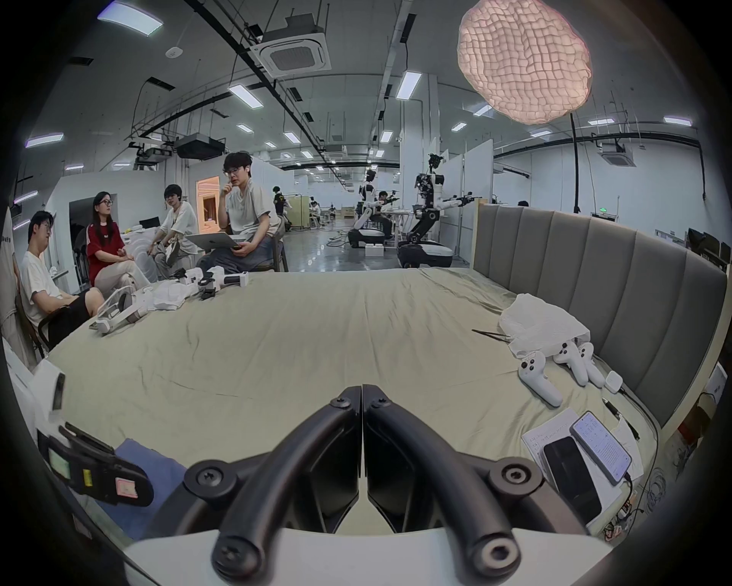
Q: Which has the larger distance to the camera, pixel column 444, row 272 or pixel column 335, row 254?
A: Pixel column 335, row 254
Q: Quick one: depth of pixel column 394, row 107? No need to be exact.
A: About 16 feet
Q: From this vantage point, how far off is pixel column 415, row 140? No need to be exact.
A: About 16 feet
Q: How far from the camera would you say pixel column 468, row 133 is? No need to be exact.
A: About 18 feet
